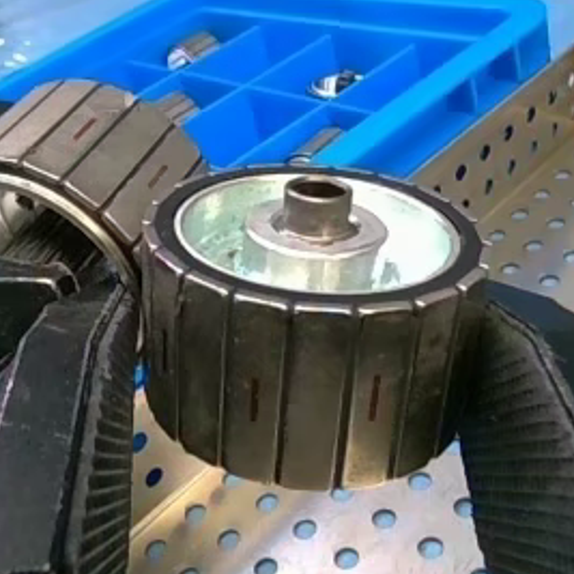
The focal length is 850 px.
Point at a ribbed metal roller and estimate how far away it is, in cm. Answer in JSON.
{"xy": [312, 323], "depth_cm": 7.6}
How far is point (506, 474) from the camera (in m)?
0.078
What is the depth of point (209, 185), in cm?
10.0
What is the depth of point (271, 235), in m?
0.086
